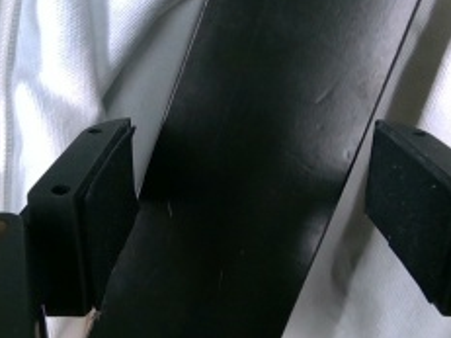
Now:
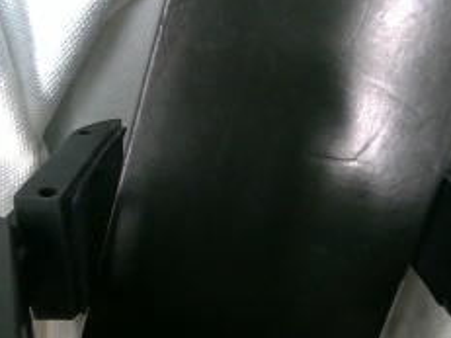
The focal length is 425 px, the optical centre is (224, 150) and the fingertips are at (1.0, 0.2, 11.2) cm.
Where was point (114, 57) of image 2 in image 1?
[158, 48]
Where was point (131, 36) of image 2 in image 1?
[174, 32]
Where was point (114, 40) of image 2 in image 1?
[161, 33]
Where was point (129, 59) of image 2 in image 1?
[170, 50]
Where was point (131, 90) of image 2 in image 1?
[168, 75]
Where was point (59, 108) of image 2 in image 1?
[119, 76]
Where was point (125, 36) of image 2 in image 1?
[169, 32]
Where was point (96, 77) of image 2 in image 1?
[145, 59]
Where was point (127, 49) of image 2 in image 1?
[169, 43]
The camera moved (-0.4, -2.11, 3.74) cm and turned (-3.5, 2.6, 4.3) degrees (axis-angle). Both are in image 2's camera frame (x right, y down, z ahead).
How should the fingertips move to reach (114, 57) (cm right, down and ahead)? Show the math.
Match in image 1: (158, 48)
Lens distortion: small
With the camera's turn undone = (158, 48) rotated by (3.5, -2.6, -4.3) degrees = (128, 25)
Disparity in y = 25 - 57 = -32 px
Pixels from centre = 25 - 150 = -125 px
Depth = (focal length × move down - pixels from centre × move ahead) / disparity = (425 × (-2.11) - (-125) × 3.74) / (-32) = (-896.75 - (-467.5)) / (-32) = -429.25 / (-32) = 13.4 cm
Right of the camera = (x - centre x) × depth / focal length = (114 - 224) × 13.4 / 425 = -3.5 cm
Down from the camera = (y - centre y) × depth / focal length = (57 - 150) × 13.4 / 425 = -2.9 cm
From the fingertips = (right, down, depth) - fingertips = (-3.5, -2.9, 13.4) - (1.0, 0.2, 11.2) = (-4.5, -3.1, 2.2) cm
Between the fingers? no
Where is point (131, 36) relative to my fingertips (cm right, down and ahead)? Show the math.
Match in image 1: (174, 32)
Lens distortion: small
With the camera's turn undone = (174, 32) rotated by (3.5, -2.6, -4.3) degrees = (143, 8)
Disparity in y = 8 - 36 = -28 px
Pixels from centre = 8 - 150 = -142 px
Depth = (focal length × move down - pixels from centre × move ahead) / disparity = (425 × (-2.11) - (-142) × 3.74) / (-28) = (-896.75 - (-531.08)) / (-28) = -365.67 / (-28) = 13.1 cm
Right of the camera = (x - centre x) × depth / focal length = (131 - 224) × 13.1 / 425 = -2.9 cm
Down from the camera = (y - centre y) × depth / focal length = (36 - 150) × 13.1 / 425 = -3.5 cm
From the fingertips = (right, down, depth) - fingertips = (-2.9, -3.5, 13.1) - (1.0, 0.2, 11.2) = (-3.9, -3.7, 1.9) cm
Between the fingers? no
